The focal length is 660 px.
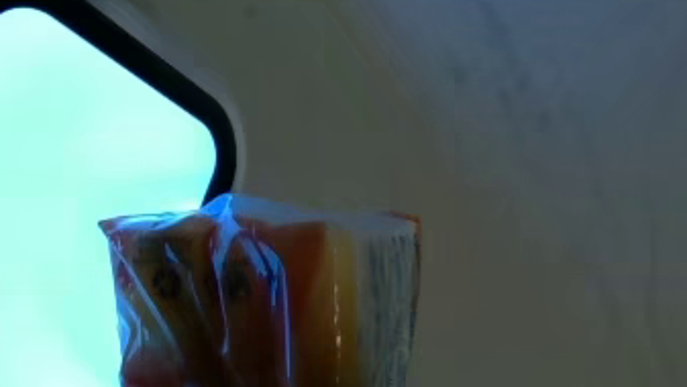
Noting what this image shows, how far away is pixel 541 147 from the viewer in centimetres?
22.0

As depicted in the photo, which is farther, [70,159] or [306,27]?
[306,27]

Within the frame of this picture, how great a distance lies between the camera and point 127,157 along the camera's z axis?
0.143 metres

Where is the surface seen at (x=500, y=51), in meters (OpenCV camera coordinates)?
(0.044, -0.040, 0.193)

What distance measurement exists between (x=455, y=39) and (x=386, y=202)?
0.080m

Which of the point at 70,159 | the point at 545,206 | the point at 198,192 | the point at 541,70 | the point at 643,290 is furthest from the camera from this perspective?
the point at 643,290

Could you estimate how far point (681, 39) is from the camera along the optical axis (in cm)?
18.1

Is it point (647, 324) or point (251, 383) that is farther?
point (647, 324)

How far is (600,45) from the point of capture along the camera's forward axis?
0.612ft

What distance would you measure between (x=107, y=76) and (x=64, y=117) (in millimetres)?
13

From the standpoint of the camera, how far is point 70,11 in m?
0.127

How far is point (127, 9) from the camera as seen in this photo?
139 millimetres

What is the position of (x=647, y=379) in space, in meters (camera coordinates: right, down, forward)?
(0.157, 0.097, 0.342)

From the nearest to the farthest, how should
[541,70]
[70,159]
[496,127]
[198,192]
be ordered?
[70,159]
[198,192]
[541,70]
[496,127]

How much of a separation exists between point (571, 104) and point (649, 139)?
2.9 centimetres

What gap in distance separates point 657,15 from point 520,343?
0.196m

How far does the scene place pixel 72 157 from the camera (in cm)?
13.3

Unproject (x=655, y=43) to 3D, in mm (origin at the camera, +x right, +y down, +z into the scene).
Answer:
(84, -40, 183)

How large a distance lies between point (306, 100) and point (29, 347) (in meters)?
0.123

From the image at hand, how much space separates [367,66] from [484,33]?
36 millimetres

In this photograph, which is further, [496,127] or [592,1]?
[496,127]

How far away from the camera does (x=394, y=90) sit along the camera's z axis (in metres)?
0.210

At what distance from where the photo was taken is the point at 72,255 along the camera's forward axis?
0.436 ft
